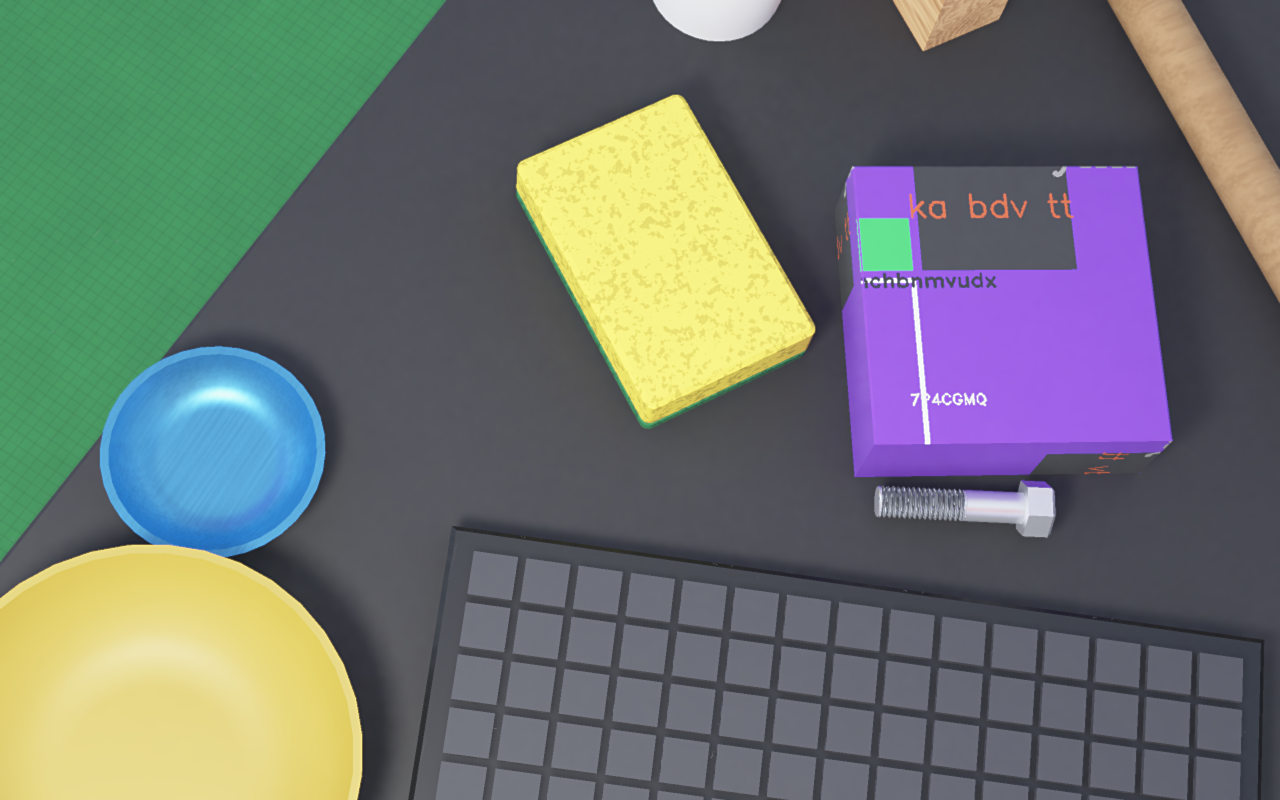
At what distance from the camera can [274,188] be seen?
5.413 ft

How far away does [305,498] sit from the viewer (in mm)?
744

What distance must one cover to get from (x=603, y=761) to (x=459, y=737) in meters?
0.051

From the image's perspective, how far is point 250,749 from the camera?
727 mm

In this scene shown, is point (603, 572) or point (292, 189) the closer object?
point (603, 572)

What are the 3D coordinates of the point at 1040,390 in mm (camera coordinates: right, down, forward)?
(146, -3, 754)

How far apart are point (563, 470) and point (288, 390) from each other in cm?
10.6

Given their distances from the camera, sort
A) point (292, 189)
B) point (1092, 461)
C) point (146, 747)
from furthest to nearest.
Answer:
point (292, 189)
point (1092, 461)
point (146, 747)

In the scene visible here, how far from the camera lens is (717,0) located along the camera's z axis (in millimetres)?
800

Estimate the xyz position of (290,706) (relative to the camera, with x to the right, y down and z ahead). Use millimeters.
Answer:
(-123, 107, 726)

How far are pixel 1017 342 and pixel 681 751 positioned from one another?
0.193 meters

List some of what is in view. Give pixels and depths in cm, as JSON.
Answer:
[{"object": "sponge", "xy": [663, 260], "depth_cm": 77.6}, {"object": "box", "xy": [999, 321], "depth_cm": 76.2}]

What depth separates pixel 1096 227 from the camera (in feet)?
2.552

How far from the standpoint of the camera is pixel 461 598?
740 mm

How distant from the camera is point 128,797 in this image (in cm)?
71.8

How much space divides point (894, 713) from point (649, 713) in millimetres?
88

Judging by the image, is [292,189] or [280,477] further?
[292,189]

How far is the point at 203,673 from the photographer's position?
734mm
